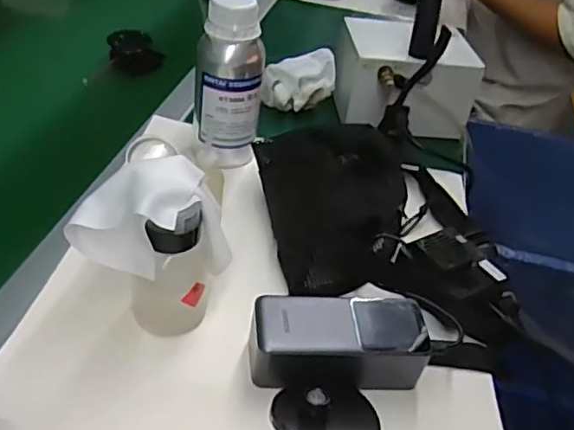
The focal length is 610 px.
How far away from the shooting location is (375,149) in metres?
0.663

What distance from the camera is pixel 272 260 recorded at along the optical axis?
56.7 cm

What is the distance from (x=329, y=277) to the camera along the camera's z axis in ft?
1.799

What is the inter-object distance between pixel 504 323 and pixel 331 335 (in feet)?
0.588

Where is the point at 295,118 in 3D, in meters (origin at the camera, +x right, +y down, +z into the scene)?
(0.011, -0.128, 0.799)

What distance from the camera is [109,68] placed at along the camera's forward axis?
822 millimetres

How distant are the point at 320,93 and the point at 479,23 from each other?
60.0 centimetres

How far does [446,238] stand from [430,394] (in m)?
0.149

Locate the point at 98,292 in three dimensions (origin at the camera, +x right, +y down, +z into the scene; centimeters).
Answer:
(-15.8, 6.5, 50.1)

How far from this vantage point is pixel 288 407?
1.425ft

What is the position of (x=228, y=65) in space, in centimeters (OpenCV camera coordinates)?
(-6.0, -15.5, 62.4)

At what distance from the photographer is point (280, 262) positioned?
556mm

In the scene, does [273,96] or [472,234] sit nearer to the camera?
[472,234]

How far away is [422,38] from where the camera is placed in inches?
28.55

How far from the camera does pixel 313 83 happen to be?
0.786m

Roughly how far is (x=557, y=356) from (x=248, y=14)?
71.2 centimetres

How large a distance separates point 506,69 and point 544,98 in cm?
10.5

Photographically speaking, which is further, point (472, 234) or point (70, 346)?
point (472, 234)

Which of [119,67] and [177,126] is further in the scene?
[119,67]

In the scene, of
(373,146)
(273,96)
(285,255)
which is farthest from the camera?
(273,96)

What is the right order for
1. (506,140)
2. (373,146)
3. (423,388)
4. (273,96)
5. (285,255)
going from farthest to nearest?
(506,140), (273,96), (373,146), (285,255), (423,388)

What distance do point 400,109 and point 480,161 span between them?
53.3 centimetres

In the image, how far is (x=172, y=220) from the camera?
424 mm
